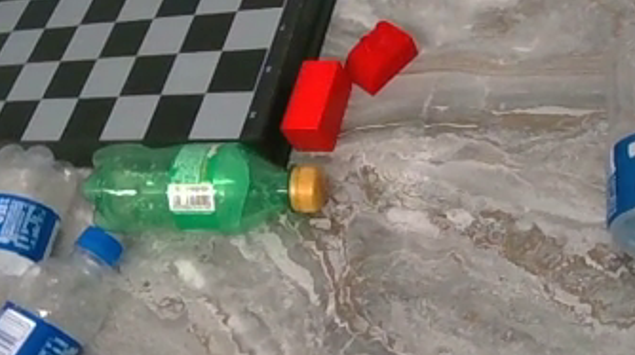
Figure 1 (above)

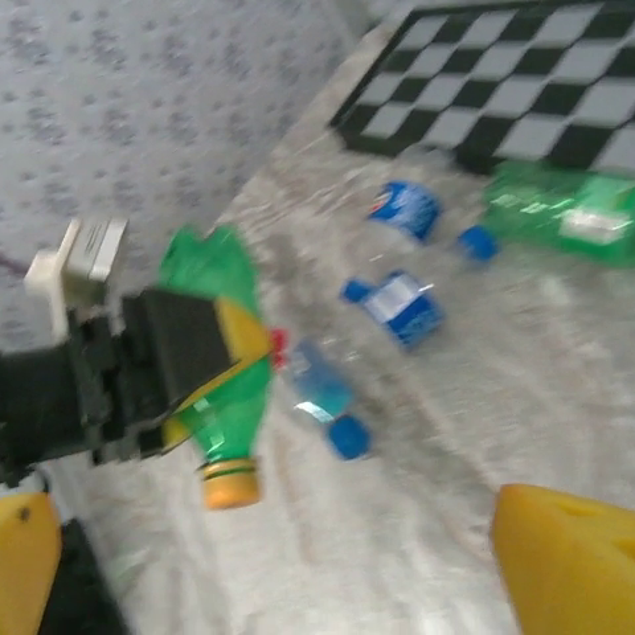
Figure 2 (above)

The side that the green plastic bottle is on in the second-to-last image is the left.
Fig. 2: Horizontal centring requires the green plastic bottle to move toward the left.
